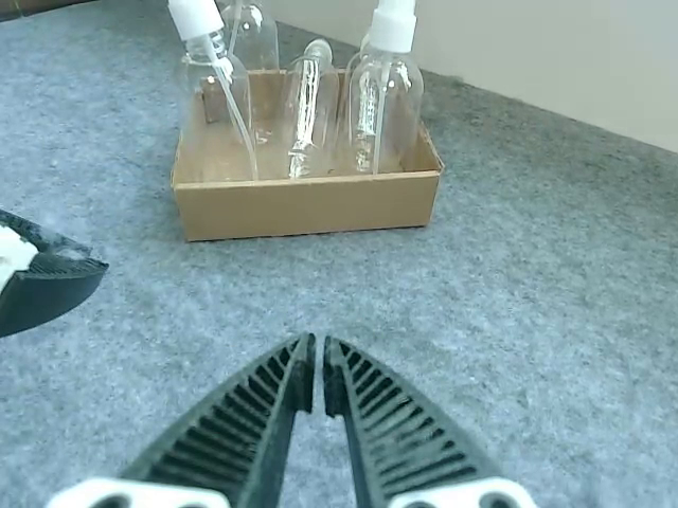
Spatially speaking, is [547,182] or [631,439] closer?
[631,439]

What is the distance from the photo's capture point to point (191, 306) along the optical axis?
25.1 centimetres

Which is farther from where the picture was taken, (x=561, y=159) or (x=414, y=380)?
(x=561, y=159)

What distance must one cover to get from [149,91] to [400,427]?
0.42 m

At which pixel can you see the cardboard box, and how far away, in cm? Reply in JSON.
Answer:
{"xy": [308, 206], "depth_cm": 27.8}

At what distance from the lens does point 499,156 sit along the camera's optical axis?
1.226 ft

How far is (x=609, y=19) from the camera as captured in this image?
371 mm

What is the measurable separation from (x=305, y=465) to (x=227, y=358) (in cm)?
6.5

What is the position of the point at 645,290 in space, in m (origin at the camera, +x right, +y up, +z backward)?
(0.170, -0.021, -0.276)

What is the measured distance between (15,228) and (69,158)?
168 millimetres

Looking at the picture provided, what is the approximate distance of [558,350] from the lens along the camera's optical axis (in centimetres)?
24.3

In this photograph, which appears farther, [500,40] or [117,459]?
[500,40]

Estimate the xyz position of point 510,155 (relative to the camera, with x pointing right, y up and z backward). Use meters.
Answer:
(0.125, 0.078, -0.376)

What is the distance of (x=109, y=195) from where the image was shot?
0.32 meters

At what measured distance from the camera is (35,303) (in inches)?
5.81

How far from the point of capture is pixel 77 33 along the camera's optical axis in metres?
0.52

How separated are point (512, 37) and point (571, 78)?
0.06 m

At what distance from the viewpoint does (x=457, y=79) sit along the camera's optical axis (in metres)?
0.47
